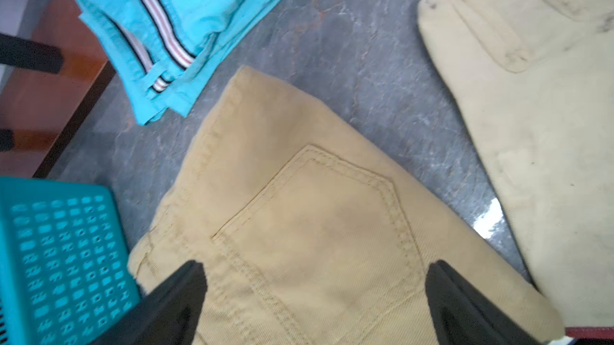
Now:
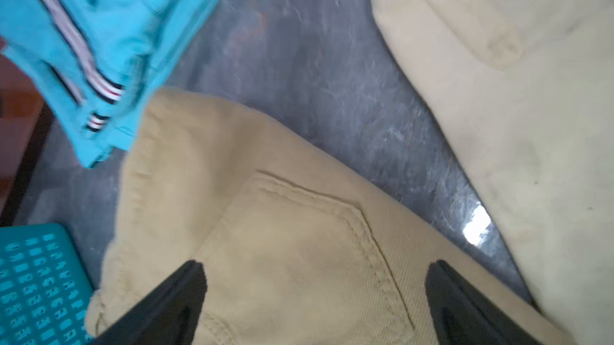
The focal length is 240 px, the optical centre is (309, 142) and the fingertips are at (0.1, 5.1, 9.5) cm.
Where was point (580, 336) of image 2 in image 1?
[557, 286]
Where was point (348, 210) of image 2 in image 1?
[382, 183]
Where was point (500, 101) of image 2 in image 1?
[511, 98]
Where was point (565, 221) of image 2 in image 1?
[552, 194]
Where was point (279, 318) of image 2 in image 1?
[310, 268]
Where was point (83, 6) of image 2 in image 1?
out of view
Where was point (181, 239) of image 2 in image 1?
[237, 192]
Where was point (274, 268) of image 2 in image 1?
[310, 226]
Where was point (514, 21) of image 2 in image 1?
[526, 39]
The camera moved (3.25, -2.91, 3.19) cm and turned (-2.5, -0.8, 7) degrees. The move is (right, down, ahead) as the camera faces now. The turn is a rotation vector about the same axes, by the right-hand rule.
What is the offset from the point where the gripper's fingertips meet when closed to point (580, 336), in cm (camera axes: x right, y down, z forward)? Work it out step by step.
Match in image 1: (557, 286)
Lens distortion: small
Without the rotation = (557, 286) rotated by (2.5, 0.8, -7) degrees = (573, 243)
Disparity in y = 243 − 336 = -93 px
Pixels from centre = 243 − 142 = 101 px
Depth = (focal length × move down − pixels from centre × move ahead) / disparity = (240 × (-2.91) − 101 × 3.19) / (-93) = (-698.4 − 322.19) / (-93) = -1020.59 / (-93) = 11.0 cm
Right of the camera ≈ 12.5 cm
Down from the camera ≈ 8.4 cm
Offset = (right, down, depth) − fingertips = (12.5, 8.4, 11.0) − (0.1, 5.1, 9.5) = (12.4, 3.3, 1.5) cm
Between the fingers? no
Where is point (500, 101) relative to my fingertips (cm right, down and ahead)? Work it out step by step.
Match in image 1: (511, 98)
Lens distortion: small
Without the rotation = (511, 98) rotated by (2.5, 0.8, -7) degrees = (511, 61)
Disparity in y = 61 − 101 = -40 px
Pixels from centre = 61 − 142 = -81 px
Depth = (focal length × move down − pixels from centre × move ahead) / disparity = (240 × (-2.91) − (-81) × 3.19) / (-40) = (-698.4 − (-258.39)) / (-40) = -440.01 / (-40) = 11.0 cm
Right of the camera = (x − centre x) × depth / focal length = (500 − 309) × 11.0 / 240 = 8.8 cm
Down from the camera = (y − centre y) × depth / focal length = (101 − 142) × 11.0 / 240 = -1.9 cm
Offset = (right, down, depth) − fingertips = (8.8, -1.9, 11.0) − (0.1, 5.1, 9.5) = (8.7, -7.0, 1.5) cm
Between the fingers? no
